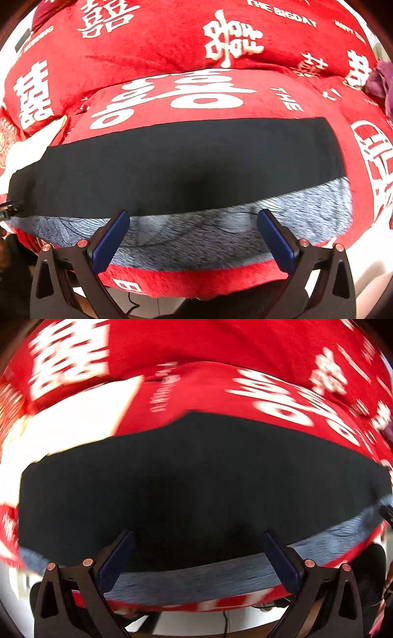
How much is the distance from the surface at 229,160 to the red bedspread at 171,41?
40.0 centimeters
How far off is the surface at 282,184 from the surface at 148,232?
13.3 centimeters
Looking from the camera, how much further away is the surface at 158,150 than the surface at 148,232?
3.9 centimeters
